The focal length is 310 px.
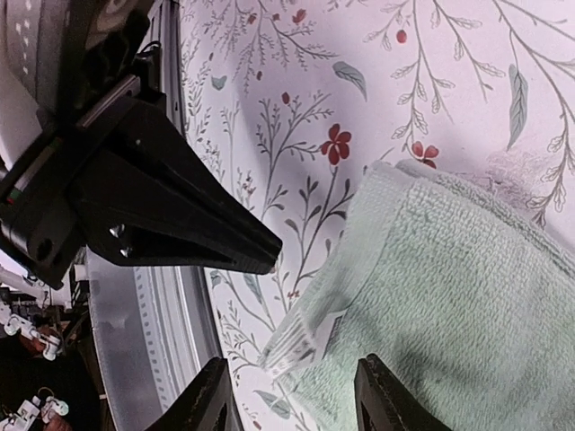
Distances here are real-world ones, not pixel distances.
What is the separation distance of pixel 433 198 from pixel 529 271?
37 mm

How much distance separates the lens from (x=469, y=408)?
0.074 meters

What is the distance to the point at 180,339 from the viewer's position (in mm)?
254

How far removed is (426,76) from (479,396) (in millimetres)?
126

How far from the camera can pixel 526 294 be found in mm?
68

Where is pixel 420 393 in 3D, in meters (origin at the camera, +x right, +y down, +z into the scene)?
(0.046, 0.062, 0.087)

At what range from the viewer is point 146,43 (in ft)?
1.324

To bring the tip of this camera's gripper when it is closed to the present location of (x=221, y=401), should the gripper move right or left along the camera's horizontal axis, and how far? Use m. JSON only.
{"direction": "left", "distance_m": 0.023}

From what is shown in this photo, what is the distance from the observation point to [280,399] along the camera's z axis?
0.165 m

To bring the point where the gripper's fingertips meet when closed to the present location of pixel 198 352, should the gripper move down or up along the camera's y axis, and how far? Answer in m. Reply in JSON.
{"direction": "down", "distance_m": 0.065}

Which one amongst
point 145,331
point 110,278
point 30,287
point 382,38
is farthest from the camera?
point 30,287

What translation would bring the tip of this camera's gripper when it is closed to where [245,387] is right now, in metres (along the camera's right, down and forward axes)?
(-0.031, 0.068, 0.095)

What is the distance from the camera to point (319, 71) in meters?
0.158

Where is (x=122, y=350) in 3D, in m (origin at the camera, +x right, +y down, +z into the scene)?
(-0.260, 0.215, 0.399)

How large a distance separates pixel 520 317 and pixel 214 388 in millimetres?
92

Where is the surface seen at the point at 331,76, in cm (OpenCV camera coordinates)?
(2.3, -7.3, 15.2)

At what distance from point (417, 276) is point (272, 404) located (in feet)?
0.456

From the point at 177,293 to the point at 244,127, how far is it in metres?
0.159

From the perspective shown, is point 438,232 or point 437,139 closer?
point 438,232

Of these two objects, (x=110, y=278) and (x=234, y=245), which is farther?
(x=110, y=278)

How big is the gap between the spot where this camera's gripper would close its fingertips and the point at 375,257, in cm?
4.7

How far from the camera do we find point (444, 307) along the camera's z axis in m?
0.084

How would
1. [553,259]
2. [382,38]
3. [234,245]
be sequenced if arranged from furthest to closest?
[382,38]
[234,245]
[553,259]

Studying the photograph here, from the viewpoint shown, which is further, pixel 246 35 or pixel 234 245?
pixel 246 35

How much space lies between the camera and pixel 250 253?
0.375 feet

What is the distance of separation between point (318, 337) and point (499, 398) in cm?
7.4

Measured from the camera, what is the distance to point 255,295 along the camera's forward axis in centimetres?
18.5
